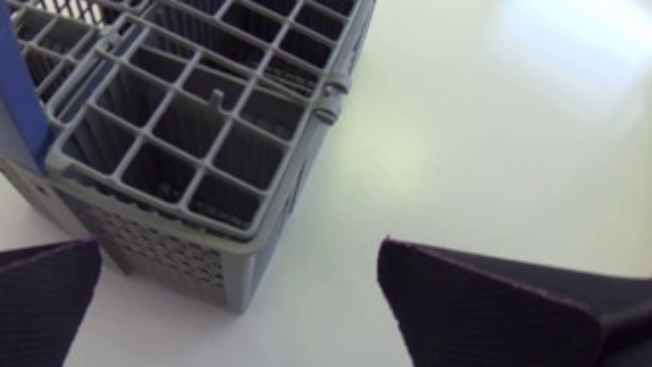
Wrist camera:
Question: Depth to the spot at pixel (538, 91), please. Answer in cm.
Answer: 33.1 cm

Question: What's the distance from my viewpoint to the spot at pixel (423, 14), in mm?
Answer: 348 mm

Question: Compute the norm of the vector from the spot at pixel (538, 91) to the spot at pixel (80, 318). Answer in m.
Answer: 0.350 m

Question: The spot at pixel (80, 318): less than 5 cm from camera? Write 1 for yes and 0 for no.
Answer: 0

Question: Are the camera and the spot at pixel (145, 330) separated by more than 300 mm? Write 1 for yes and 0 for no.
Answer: 0

